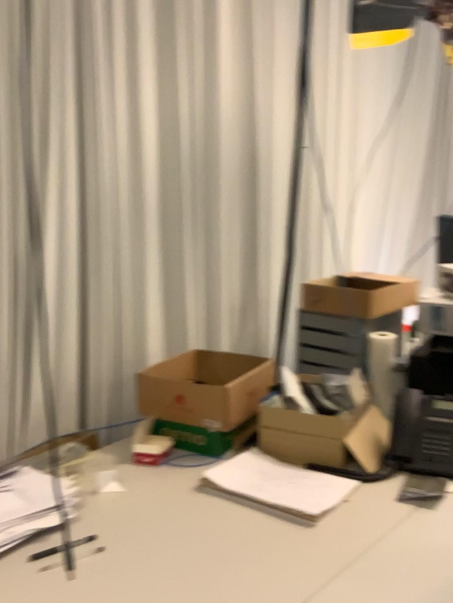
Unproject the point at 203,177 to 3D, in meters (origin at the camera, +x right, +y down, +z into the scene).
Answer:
(-0.08, -0.43, 2.38)

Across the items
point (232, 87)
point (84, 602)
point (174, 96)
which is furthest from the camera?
point (232, 87)

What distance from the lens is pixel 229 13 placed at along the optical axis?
2377 mm

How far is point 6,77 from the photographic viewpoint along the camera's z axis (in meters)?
1.70

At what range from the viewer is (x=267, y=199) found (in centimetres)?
267

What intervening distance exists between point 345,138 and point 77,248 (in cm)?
170

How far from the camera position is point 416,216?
159 inches

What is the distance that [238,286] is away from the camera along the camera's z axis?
2.57 m

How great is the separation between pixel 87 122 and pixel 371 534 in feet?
4.31

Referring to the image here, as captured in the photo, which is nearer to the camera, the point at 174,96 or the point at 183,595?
the point at 183,595

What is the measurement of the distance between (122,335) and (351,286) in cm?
79

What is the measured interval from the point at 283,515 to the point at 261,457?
0.29 meters

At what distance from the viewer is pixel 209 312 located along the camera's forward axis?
2.49 metres

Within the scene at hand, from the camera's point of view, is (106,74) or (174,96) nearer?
(106,74)

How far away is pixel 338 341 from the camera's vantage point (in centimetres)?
237

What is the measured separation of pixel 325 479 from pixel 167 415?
454 mm

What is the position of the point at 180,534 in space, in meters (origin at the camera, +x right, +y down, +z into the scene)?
(-0.09, 0.48, 1.42)

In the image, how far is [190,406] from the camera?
1.82 metres

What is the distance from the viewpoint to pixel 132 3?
2025 mm

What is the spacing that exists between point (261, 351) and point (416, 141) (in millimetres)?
1817

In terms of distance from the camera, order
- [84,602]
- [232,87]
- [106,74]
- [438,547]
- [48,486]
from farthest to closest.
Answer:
[232,87]
[106,74]
[48,486]
[438,547]
[84,602]

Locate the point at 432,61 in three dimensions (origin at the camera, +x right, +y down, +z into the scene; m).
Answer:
(1.14, -1.33, 3.82)
